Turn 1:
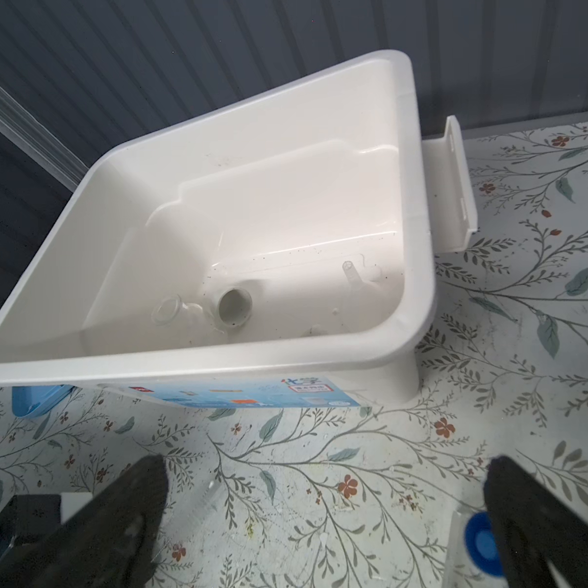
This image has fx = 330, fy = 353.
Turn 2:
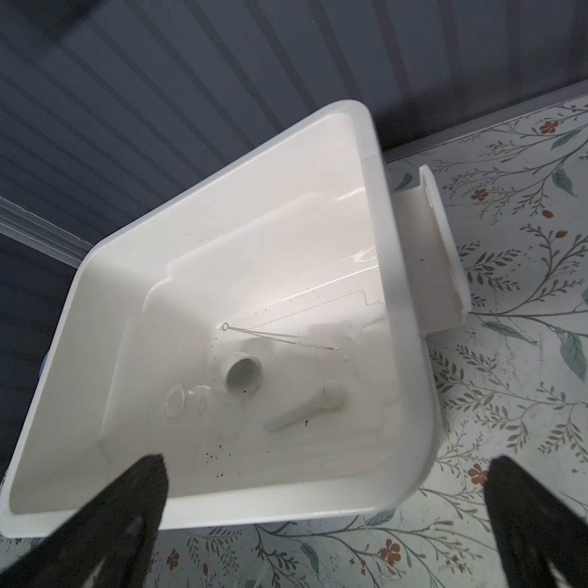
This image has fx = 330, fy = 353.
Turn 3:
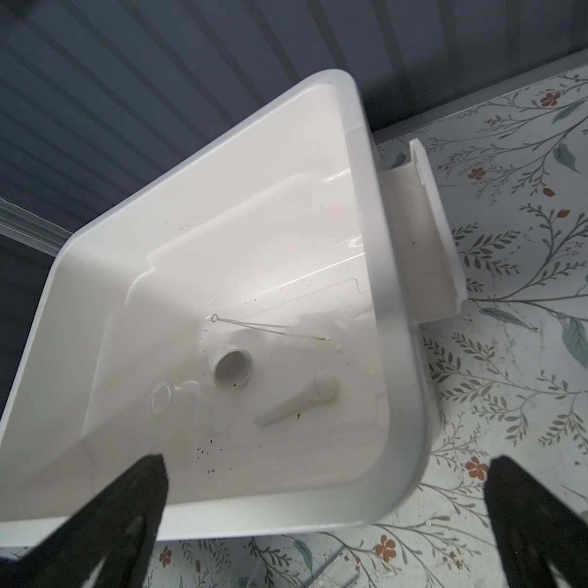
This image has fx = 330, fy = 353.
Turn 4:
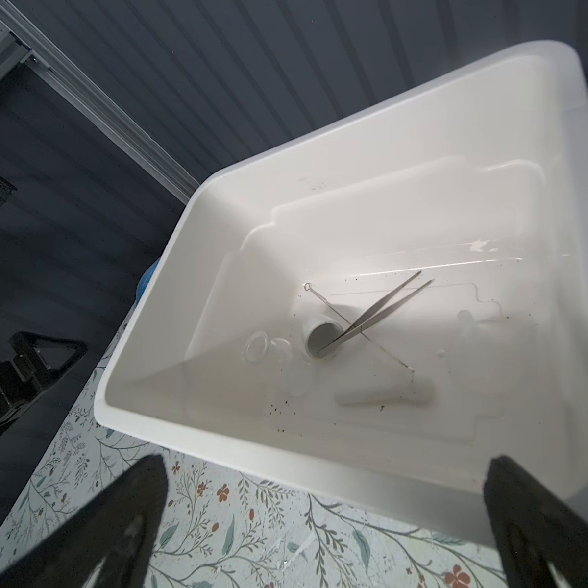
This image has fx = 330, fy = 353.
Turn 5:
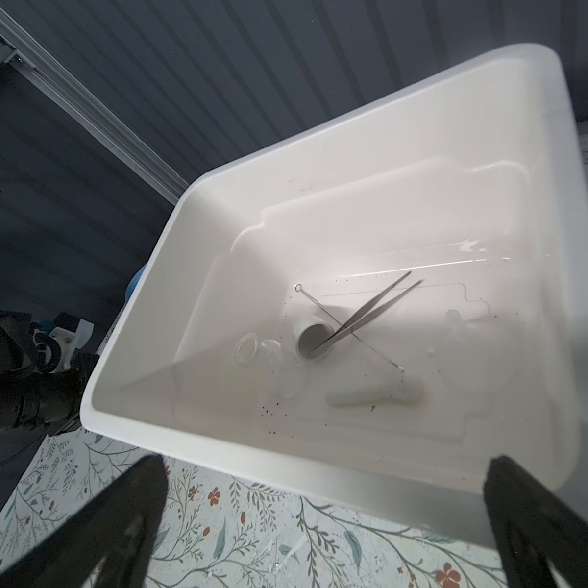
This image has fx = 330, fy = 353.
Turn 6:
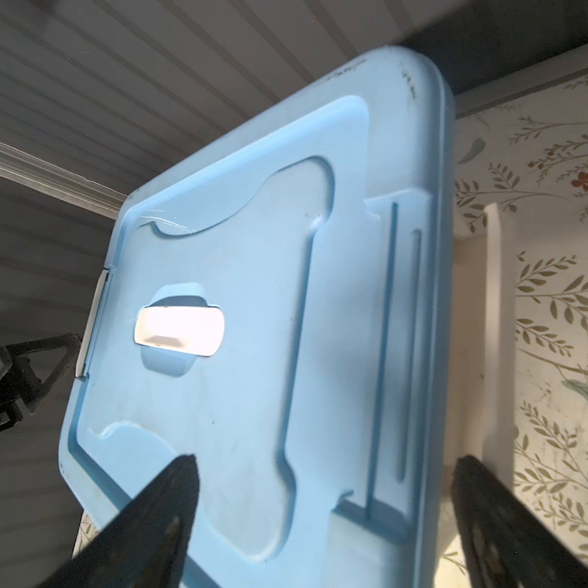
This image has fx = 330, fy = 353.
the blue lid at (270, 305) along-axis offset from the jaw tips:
0.068 m
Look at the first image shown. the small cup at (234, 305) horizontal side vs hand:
left
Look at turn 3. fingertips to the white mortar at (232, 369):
0.284 m
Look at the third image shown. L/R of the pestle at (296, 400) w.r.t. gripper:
left
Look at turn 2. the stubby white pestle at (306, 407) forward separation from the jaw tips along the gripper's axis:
0.195 m
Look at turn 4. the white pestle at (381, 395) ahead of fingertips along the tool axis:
0.178 m
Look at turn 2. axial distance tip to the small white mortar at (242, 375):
0.228 m
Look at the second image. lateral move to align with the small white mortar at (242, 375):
left: 0.090 m
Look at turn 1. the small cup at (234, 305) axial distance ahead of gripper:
0.268 m
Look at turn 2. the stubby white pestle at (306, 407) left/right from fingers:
left: 0.018 m
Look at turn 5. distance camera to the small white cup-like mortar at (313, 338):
0.353 m
